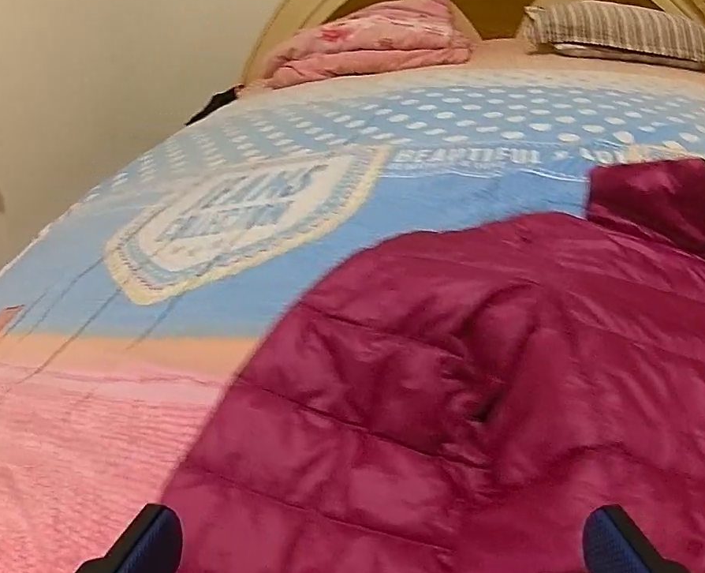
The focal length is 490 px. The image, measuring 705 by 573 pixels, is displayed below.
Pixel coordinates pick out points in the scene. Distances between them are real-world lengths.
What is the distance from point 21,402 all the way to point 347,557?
0.996ft

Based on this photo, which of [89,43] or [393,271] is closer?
[393,271]

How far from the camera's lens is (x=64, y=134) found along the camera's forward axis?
1531mm

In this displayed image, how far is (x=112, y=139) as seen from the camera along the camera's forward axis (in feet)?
5.825

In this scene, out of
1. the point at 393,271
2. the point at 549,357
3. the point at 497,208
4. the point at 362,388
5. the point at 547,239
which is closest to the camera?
the point at 549,357

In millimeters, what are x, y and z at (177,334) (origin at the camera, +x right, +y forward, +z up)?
(-130, 345, -32)

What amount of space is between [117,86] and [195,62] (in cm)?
34.4

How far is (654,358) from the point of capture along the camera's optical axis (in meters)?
0.178

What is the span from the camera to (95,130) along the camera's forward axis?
167.6cm

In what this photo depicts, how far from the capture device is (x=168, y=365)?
31.5 cm

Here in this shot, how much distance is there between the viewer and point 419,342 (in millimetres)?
217

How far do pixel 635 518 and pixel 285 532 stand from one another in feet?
0.444

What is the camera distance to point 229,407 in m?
0.217

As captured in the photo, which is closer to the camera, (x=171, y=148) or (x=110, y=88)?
(x=171, y=148)

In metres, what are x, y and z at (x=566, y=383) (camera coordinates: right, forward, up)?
(0.082, 0.170, -0.035)

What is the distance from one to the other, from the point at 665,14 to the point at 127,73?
6.554ft

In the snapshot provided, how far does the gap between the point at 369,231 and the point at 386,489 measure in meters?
0.258

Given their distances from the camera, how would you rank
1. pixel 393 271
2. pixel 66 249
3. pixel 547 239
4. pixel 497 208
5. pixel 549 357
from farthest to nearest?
1. pixel 66 249
2. pixel 497 208
3. pixel 547 239
4. pixel 393 271
5. pixel 549 357

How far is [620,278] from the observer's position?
0.240 metres

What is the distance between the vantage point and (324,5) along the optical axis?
157.7 cm

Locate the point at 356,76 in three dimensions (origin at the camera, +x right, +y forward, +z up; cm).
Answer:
(0.5, 117.9, 54.9)

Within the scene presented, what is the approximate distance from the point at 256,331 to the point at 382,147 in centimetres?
37.2
